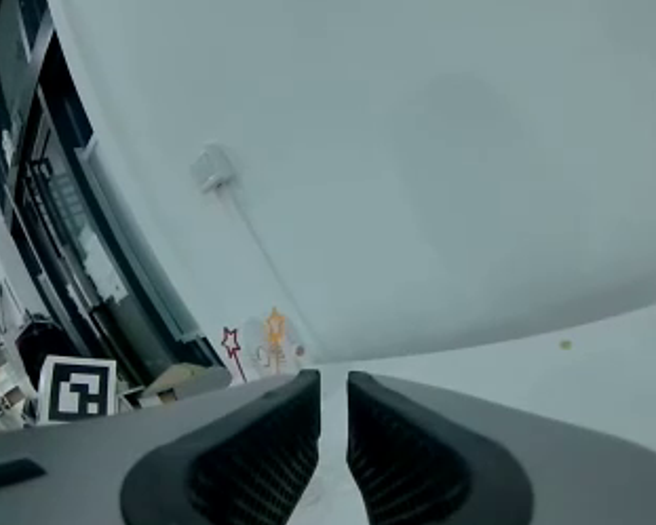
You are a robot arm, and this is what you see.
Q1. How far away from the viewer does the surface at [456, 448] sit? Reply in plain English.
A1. The surface at [456, 448] sits about 2.5 in away.

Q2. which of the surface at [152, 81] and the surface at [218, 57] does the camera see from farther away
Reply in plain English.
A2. I think the surface at [152, 81].

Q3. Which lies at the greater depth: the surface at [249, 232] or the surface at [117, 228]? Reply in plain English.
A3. Probably the surface at [117, 228].

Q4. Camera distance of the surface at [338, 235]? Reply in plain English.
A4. 23.8 in from the camera.

